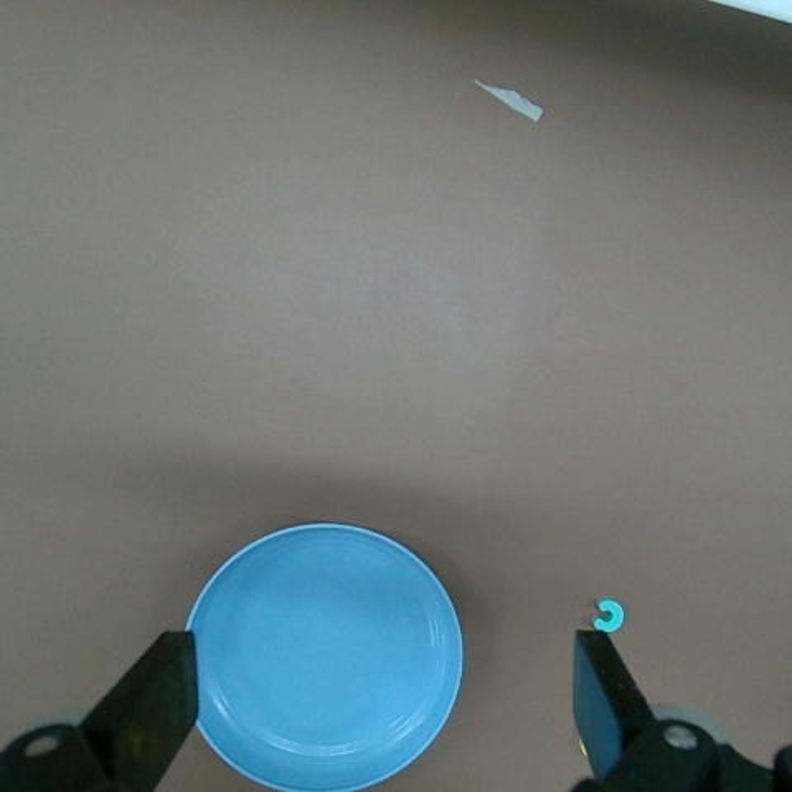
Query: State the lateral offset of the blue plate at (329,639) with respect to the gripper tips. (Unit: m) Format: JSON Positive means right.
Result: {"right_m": -0.063}
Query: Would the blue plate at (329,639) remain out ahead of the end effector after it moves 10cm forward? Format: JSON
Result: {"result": true}
